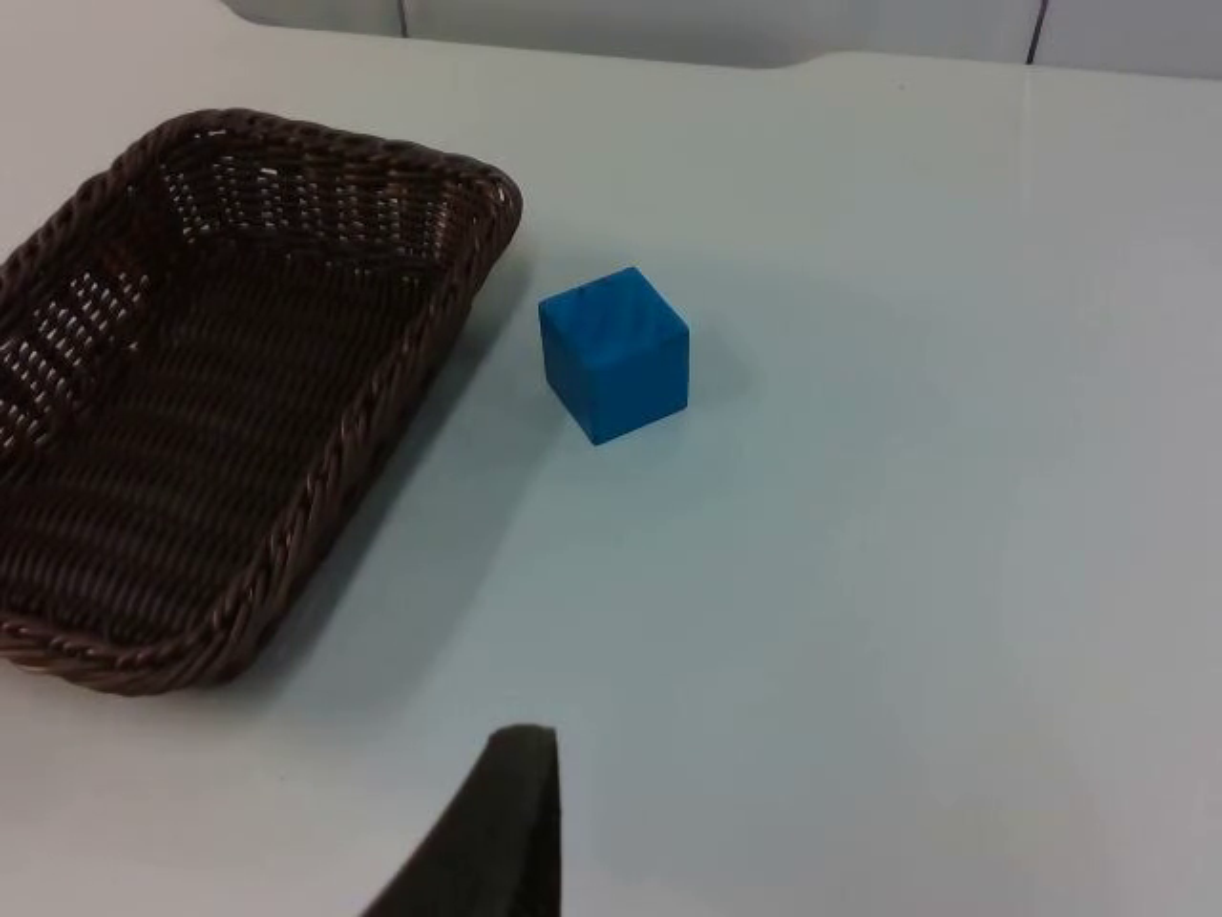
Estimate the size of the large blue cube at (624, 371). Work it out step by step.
Actual span ≈ 6.5 cm
Edges: (588, 283), (646, 423)
Apparent span = sqrt((646 - 588)^2 + (423 - 283)^2) = 152 px
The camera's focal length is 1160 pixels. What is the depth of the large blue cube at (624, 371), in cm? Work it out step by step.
Distance = focal length * actual span / apparent span = 1160 * 6.5 / 152 = 49.6 cm
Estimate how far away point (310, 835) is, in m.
0.398
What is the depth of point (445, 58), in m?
0.722
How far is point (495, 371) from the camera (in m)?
0.542
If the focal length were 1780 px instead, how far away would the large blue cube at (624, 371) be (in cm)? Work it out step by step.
Distance = focal length * actual span / apparent span = 1780 * 6.5 / 152 = 76.1 cm
